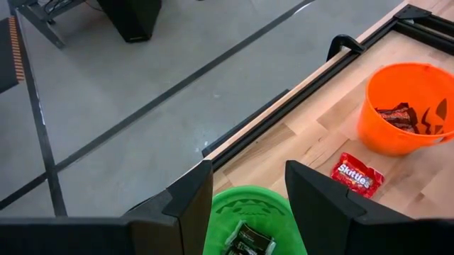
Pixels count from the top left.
Exercise: find the lateral displacement from the fingertips to the green bucket near <251, 204>. Give it in cm.
=> 2.4 cm to the right
For the hand to aim right at the green bucket near <251, 204>, up or down according to its camera?
=> down
